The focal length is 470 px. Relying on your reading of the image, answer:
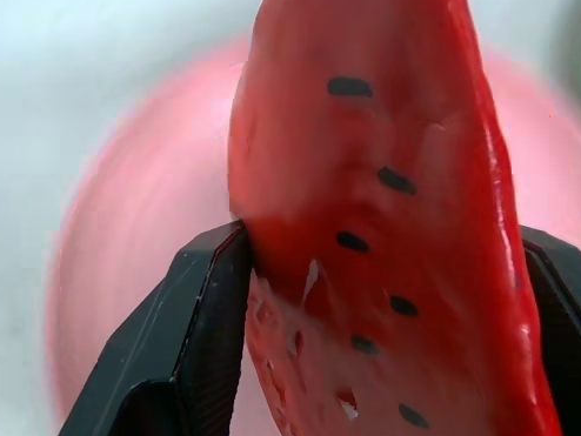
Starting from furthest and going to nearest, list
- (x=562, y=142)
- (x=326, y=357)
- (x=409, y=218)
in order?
(x=562, y=142), (x=326, y=357), (x=409, y=218)

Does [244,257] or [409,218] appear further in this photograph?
[244,257]

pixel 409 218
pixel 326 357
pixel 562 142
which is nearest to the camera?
pixel 409 218

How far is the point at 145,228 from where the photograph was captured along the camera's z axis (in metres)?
0.178

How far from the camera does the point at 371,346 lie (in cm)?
7.3

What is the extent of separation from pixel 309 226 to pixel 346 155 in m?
0.016

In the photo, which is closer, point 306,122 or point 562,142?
point 306,122

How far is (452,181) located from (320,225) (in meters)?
0.026

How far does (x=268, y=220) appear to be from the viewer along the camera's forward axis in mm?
90

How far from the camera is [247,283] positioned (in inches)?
3.76

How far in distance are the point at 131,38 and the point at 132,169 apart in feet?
0.225

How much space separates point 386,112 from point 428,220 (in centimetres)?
1.6

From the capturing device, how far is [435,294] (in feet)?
0.201

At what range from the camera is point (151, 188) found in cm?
18.1

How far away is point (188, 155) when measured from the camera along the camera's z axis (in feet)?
0.607

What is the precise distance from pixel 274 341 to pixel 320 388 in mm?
17

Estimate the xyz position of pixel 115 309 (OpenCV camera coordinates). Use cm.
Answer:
(-6.0, 3.2, 16.7)

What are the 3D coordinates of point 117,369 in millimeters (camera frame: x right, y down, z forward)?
(-23, 20, 64)

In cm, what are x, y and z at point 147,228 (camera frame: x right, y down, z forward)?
(-5.3, 0.4, 17.8)

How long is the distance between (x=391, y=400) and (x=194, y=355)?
31 mm

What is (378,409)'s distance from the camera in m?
0.075

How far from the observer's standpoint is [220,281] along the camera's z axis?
0.077 m
